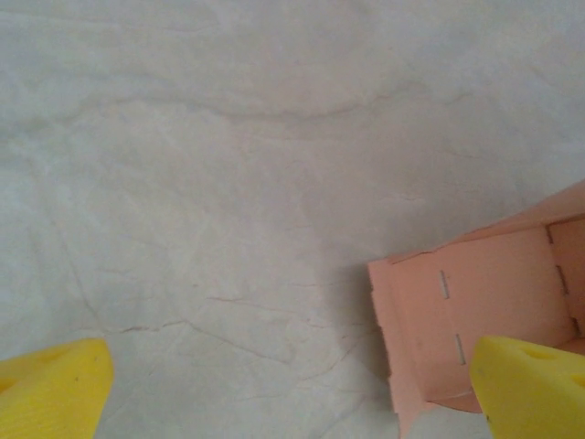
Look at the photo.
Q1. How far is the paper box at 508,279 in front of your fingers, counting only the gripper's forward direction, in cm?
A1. 16.4 cm or so.

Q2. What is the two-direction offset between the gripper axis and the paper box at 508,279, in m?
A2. It's 0.174 m to the right and 0.092 m down in the gripper's frame.

